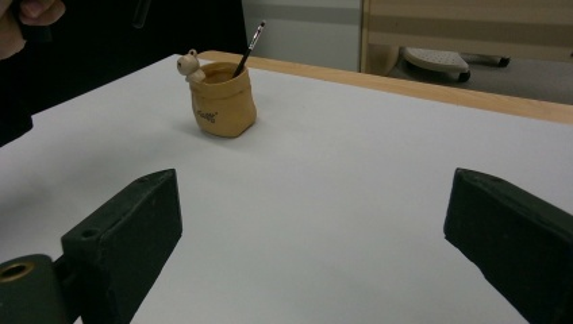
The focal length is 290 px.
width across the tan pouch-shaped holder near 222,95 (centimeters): 8
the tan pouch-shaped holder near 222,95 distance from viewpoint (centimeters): 35
